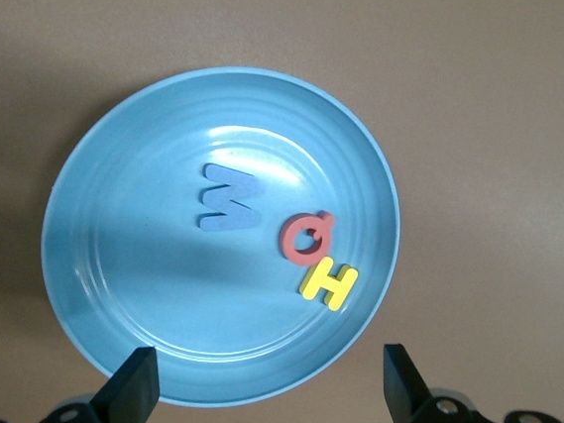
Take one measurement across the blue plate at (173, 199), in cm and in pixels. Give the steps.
Physical size ≈ 19.5 cm
Edges: (64, 165), (377, 305)
Apparent size = sqrt((377 - 64)^2 + (305 - 165)^2) = 343 px
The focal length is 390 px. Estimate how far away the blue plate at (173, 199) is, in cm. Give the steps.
Depth = focal length * physical size / apparent size = 390 * 19.5 / 343 = 22.2 cm
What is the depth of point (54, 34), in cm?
18.2
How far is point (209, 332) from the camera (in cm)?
23.6
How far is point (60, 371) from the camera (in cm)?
22.0
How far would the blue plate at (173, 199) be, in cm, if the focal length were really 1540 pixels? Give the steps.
Depth = focal length * physical size / apparent size = 1540 * 19.5 / 343 = 87.6 cm
